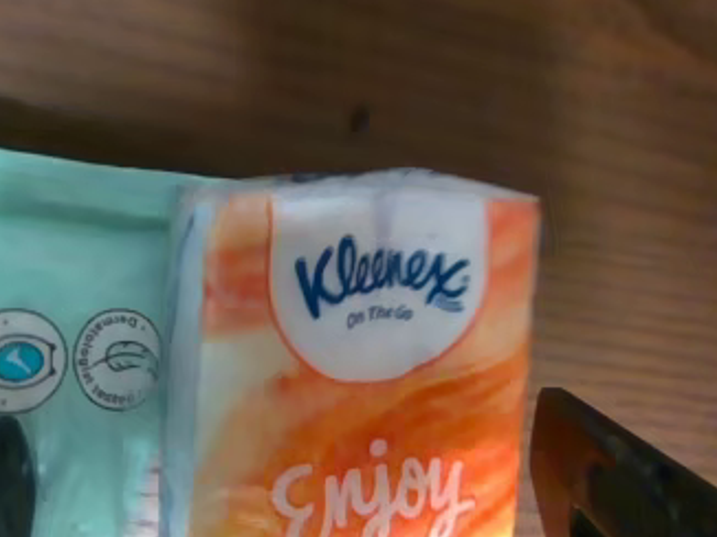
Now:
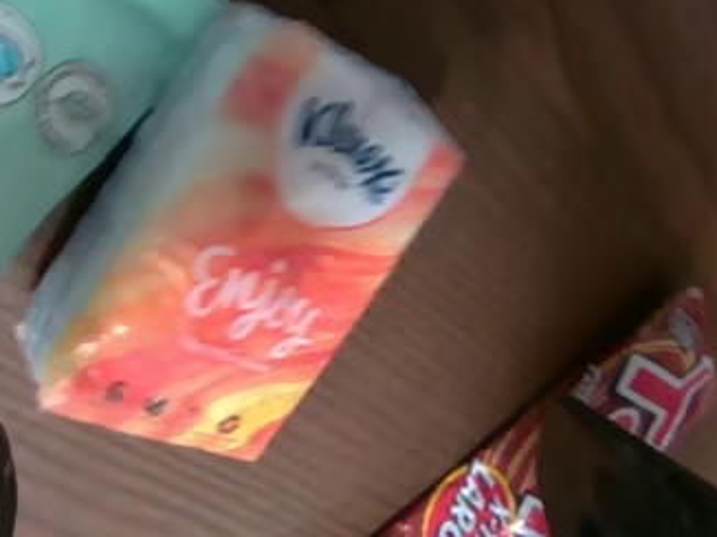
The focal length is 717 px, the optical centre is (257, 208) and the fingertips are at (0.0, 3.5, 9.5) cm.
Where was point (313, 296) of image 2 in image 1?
[443, 451]
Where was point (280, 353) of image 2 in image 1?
[441, 535]
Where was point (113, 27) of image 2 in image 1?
[119, 257]
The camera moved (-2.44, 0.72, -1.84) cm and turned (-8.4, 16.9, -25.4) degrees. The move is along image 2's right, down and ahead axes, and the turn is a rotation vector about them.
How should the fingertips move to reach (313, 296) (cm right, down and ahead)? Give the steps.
Match in image 1: (443, 451)
Lens distortion: small
Without the rotation = (443, 451) rotated by (8.4, -16.9, 25.4) degrees = (138, 347)
Disparity in x = 138 - 313 = -175 px
Pixels from centre = 138 - 257 = -119 px
Depth = (focal length * move right - pixels from centre * move ahead) / disparity = (717 * (-2.44) - (-119) * (-1.84)) / (-175) = (-1749.48 - 218.96) / (-175) = -1968.44 / (-175) = 11.2 cm
Right of the camera = (x - centre x) * depth / focal length = (313 - 257) * 11.2 / 717 = 0.9 cm
Down from the camera = (y - centre y) * depth / focal length = (296 - 208) * 11.2 / 717 = 1.4 cm
Offset = (right, down, depth) - fingertips = (0.9, 1.4, 11.2) - (0.0, 3.5, 9.5) = (0.9, -2.1, 1.7) cm
Between the fingers? no
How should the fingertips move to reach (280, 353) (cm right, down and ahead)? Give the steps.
Match in image 1: (441, 535)
Lens distortion: small
Without the rotation = (441, 535) rotated by (8.4, -16.9, 25.4) degrees = (102, 416)
Disparity in x = 102 - 280 = -178 px
Pixels from centre = 102 - 257 = -155 px
Depth = (focal length * move right - pixels from centre * move ahead) / disparity = (717 * (-2.44) - (-155) * (-1.84)) / (-178) = (-1749.48 - 285.2) / (-178) = -2034.68 / (-178) = 11.4 cm
Right of the camera = (x - centre x) * depth / focal length = (280 - 257) * 11.4 / 717 = 0.4 cm
Down from the camera = (y - centre y) * depth / focal length = (353 - 208) * 11.4 / 717 = 2.3 cm
Offset = (right, down, depth) - fingertips = (0.4, 2.3, 11.4) - (0.0, 3.5, 9.5) = (0.4, -1.2, 1.9) cm
Between the fingers? no
